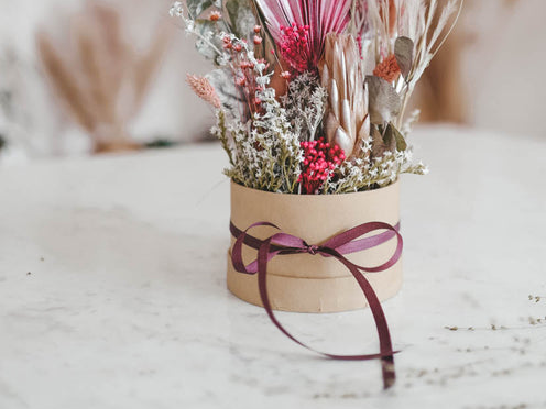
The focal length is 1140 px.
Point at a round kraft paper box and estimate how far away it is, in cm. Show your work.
Location: (315, 228)
Opposite edges: (229, 250), (394, 247)
Span in pixels = √((394 - 229)² + (250 - 247)²) = 165 px
Actual span ≈ 10.0 cm
Distance from the camera = focal length · actual span / span in pixels = 1140 · 10.0 / 165 = 69.1 cm
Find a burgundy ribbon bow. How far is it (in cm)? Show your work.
Location: (335, 251)
Opposite edges: (231, 222), (388, 328)
Span in pixels = √((388 - 231)² + (328 - 222)²) = 189 px
Actual span ≈ 11.2 cm
Distance from the camera = focal length · actual span / span in pixels = 1140 · 11.2 / 189 = 67.6 cm
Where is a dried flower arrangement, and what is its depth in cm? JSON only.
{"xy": [317, 55], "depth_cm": 69.0}
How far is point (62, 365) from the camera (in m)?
0.626
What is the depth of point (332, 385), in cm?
60.5
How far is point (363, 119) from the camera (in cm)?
68.2
